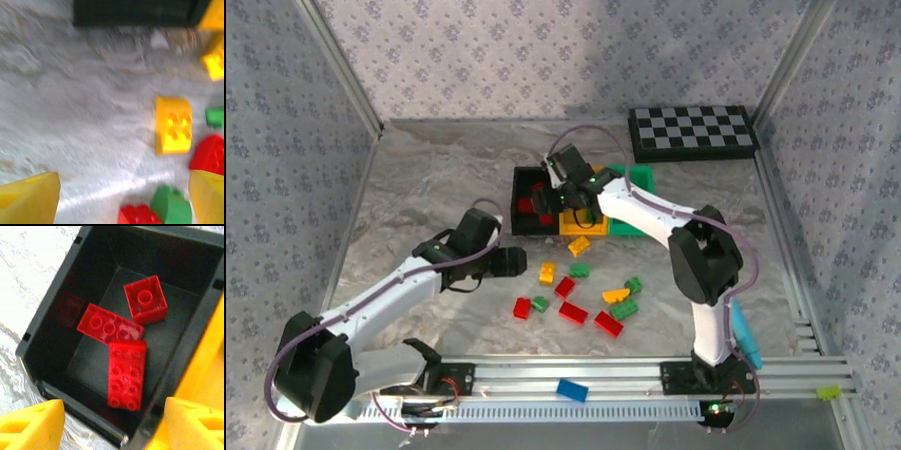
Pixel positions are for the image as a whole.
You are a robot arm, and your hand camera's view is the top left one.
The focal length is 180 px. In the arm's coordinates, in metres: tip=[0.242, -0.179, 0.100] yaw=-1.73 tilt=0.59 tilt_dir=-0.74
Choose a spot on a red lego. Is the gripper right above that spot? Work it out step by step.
Red lego: pixel (137, 215)
Where the gripper would land: (92, 152)
Error right in the picture ≈ 0.039 m
Error up in the picture ≈ -0.058 m
Picture right, in the arm's axes = (cos(yaw), sin(yaw)) = (cos(-1.73), sin(-1.73)) = (-0.159, -0.987)
Picture up, in the arm's axes = (-sin(yaw), cos(yaw)) = (0.987, -0.159)
Move = error right × picture right + error up × picture up = 0.039 × (-0.159, -0.987) + (-0.058) × (0.987, -0.159) = (-0.063, -0.029) m
Goal = tip + move = (0.242, -0.179) + (-0.063, -0.029) = (0.179, -0.208) m
Length of the move = √((-0.063)² + (-0.029)²) = 0.069 m
Lined up (within 0.02 m)? 0.069 ≥ 0.02, so no
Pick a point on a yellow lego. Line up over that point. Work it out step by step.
Yellow lego: pixel (173, 125)
Where the gripper would land: (92, 152)
Error right in the picture ≈ 0.077 m
Error up in the picture ≈ 0.025 m
Picture right, in the arm's axes = (cos(yaw), sin(yaw)) = (cos(-1.73), sin(-1.73)) = (-0.159, -0.987)
Picture up, in the arm's axes = (-sin(yaw), cos(yaw)) = (0.987, -0.159)
Move = error right × picture right + error up × picture up = 0.077 × (-0.159, -0.987) + 0.025 × (0.987, -0.159) = (0.012, -0.080) m
Goal = tip + move = (0.242, -0.179) + (0.012, -0.080) = (0.254, -0.259) m
Length of the move = √(0.012² + (-0.080)²) = 0.081 m
Lined up before moving (within 0.02 m)? 0.081 ≥ 0.02, so no
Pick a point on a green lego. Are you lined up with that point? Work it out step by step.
Green lego: pixel (171, 206)
Where the gripper would land: (92, 152)
Error right in the picture ≈ 0.071 m
Error up in the picture ≈ -0.053 m
Picture right, in the arm's axes = (cos(yaw), sin(yaw)) = (cos(-1.73), sin(-1.73)) = (-0.159, -0.987)
Picture up, in the arm's axes = (-sin(yaw), cos(yaw)) = (0.987, -0.159)
Move = error right × picture right + error up × picture up = 0.071 × (-0.159, -0.987) + (-0.053) × (0.987, -0.159) = (-0.064, -0.062) m
Goal = tip + move = (0.242, -0.179) + (-0.064, -0.062) = (0.178, -0.241) m
Length of the move = √((-0.064)² + (-0.062)²) = 0.089 m
Lined up (within 0.02 m)? 0.089 ≥ 0.02, so no
